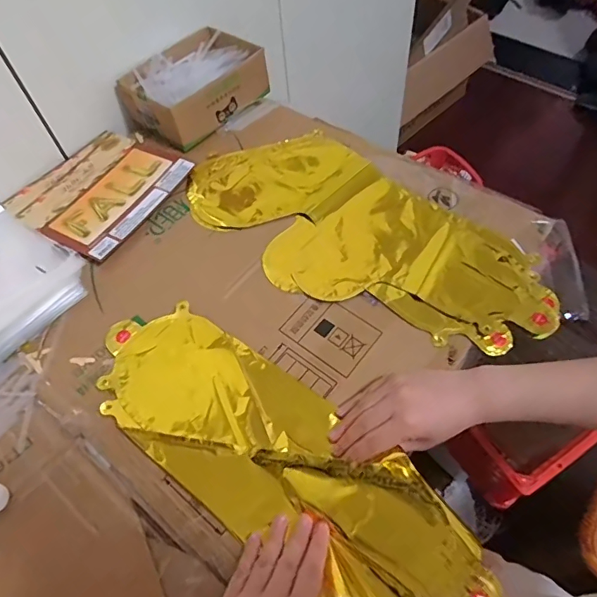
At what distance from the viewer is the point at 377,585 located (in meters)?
0.355

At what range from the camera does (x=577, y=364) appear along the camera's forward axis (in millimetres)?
410

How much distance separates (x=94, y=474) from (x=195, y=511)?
0.340ft

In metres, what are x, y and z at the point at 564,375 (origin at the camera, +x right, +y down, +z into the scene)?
(0.233, 0.067, 0.408)

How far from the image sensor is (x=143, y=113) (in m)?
0.669

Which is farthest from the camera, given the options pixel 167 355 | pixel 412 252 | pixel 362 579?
pixel 412 252

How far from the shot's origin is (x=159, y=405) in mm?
459

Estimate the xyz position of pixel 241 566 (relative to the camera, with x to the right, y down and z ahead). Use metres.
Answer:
(-0.046, 0.213, 0.371)

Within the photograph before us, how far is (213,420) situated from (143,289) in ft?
0.623

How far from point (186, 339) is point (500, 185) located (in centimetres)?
205.1

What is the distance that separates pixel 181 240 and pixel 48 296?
0.164 meters

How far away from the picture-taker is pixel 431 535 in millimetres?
360

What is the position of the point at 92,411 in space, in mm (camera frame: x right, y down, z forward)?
(-203, 112, 461)

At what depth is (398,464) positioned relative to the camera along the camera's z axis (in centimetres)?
39.6

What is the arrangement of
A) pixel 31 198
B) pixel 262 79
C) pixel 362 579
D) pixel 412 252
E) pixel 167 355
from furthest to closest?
pixel 262 79
pixel 31 198
pixel 412 252
pixel 167 355
pixel 362 579

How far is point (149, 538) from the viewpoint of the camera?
0.401 meters

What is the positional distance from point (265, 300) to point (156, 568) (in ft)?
0.890

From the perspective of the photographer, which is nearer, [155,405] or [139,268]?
[155,405]

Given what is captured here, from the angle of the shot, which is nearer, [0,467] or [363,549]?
[363,549]

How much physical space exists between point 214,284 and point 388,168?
0.283m

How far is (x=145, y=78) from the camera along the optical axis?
0.685 meters

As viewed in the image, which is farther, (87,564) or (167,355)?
(167,355)

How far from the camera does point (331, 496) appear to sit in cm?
39.7
